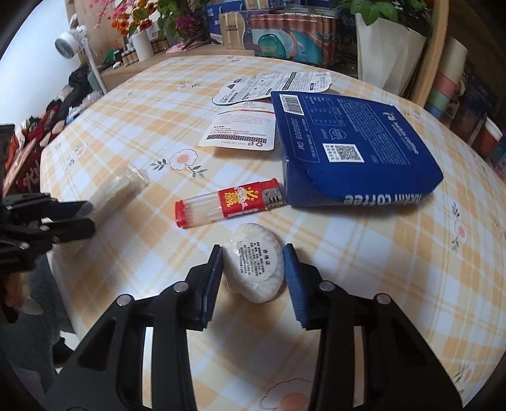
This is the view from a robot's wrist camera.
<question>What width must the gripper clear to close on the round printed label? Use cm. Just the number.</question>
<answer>2.3</answer>
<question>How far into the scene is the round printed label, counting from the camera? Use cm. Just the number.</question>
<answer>11.0</answer>
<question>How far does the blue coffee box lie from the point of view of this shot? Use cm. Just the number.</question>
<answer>12.7</answer>
